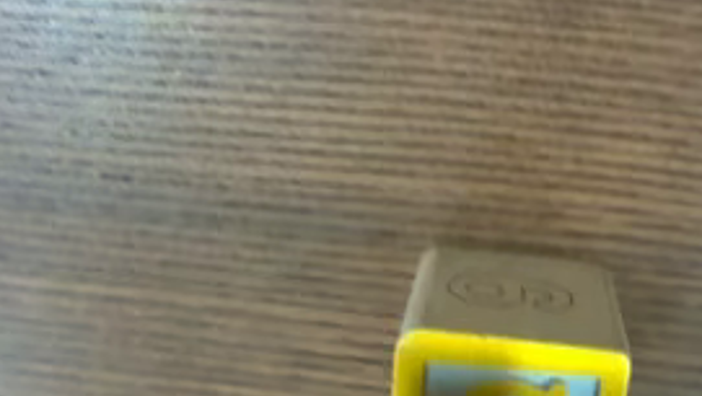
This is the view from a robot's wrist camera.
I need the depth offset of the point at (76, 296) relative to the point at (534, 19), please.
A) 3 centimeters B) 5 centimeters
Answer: A
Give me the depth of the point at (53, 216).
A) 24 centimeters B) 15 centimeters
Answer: B
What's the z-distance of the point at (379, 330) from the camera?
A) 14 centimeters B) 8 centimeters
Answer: A
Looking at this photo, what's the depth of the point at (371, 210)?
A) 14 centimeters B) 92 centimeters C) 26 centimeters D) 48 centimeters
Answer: A
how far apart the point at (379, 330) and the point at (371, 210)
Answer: 2 centimeters.
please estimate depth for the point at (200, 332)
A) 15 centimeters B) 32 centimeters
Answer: A
